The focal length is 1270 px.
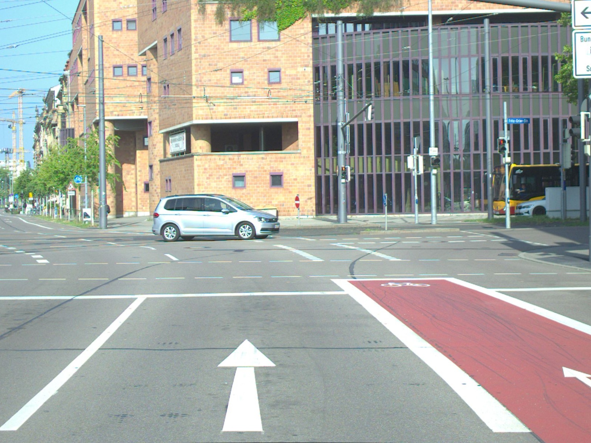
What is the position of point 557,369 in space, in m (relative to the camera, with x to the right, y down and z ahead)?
(2.25, 1.26, 10.89)

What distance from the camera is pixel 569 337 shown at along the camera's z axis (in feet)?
43.1

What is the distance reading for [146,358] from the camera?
38.4ft

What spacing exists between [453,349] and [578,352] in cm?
118

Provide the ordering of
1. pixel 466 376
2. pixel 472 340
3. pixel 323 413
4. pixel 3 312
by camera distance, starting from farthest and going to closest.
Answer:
pixel 3 312
pixel 472 340
pixel 466 376
pixel 323 413

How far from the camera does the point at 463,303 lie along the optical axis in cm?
1706

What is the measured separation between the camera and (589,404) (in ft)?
30.1

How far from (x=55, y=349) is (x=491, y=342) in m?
4.38

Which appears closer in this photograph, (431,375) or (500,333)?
(431,375)

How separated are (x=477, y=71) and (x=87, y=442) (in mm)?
72053

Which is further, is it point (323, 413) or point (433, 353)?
point (433, 353)

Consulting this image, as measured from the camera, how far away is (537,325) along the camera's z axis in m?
14.5

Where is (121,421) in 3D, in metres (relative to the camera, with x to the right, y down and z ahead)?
(-1.17, 1.33, 8.47)

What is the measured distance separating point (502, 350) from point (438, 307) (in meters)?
4.42

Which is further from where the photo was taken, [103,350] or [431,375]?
[103,350]

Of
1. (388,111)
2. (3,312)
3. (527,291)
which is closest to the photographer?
(3,312)

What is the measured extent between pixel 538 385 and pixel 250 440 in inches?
122

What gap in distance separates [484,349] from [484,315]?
324 centimetres

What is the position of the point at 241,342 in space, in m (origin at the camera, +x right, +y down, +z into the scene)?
(-0.56, 1.22, 12.90)

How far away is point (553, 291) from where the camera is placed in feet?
62.8

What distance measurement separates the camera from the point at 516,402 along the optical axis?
921cm

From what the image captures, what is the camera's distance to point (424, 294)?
1865 centimetres

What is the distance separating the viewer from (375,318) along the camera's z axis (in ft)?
50.3
